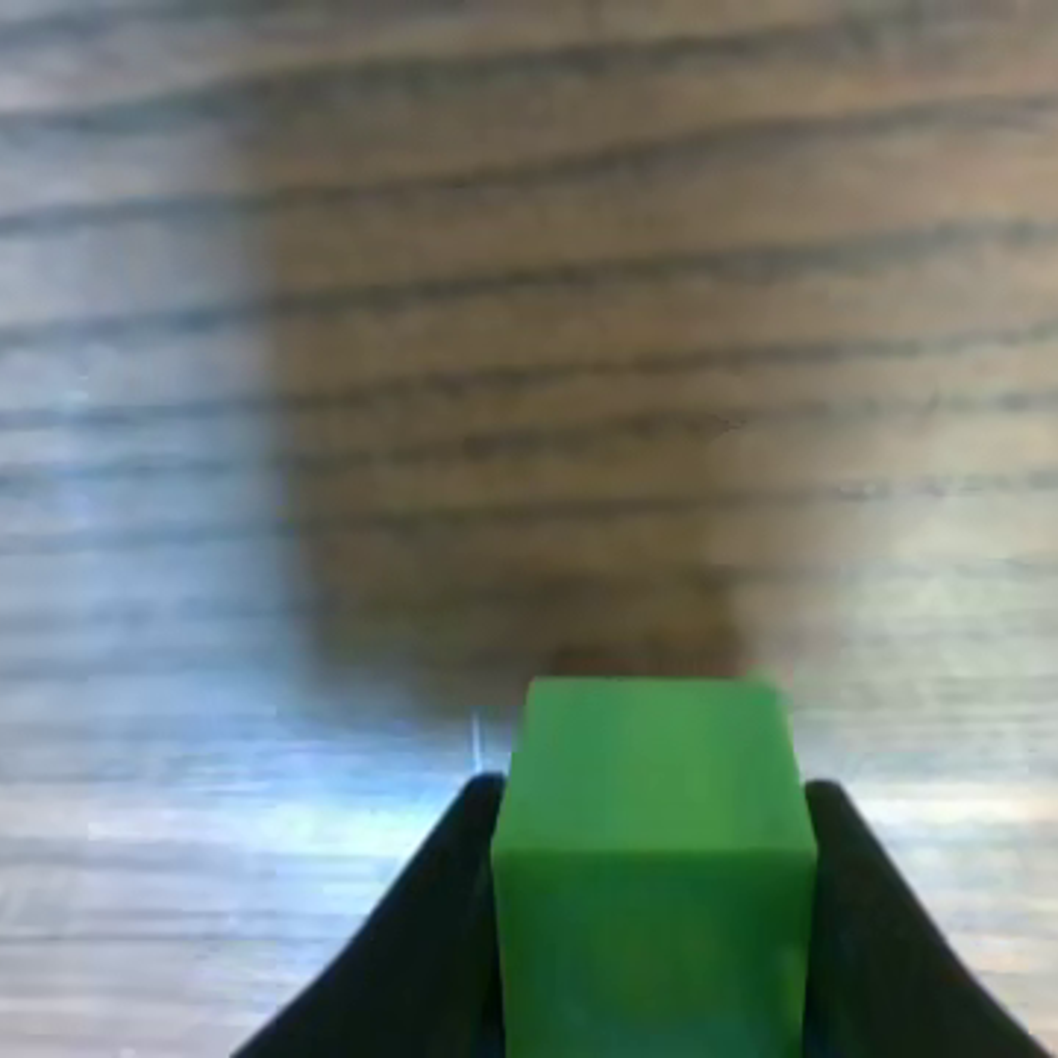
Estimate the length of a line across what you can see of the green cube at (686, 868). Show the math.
Real size ≈ 2.6 cm
Edges: (495, 868), (812, 868)
Size in pixels = 812 - 495 = 317 px
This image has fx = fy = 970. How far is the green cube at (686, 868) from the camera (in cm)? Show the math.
Distance from the camera = focal length * real size / size in pixels = 970 * 2.6 / 317 = 8.0 cm
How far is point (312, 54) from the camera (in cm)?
9.7
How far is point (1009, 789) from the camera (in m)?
0.130
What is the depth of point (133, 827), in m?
0.128
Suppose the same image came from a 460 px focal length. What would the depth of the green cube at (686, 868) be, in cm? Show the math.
Distance from the camera = focal length * real size / size in pixels = 460 * 2.6 / 317 = 3.8 cm
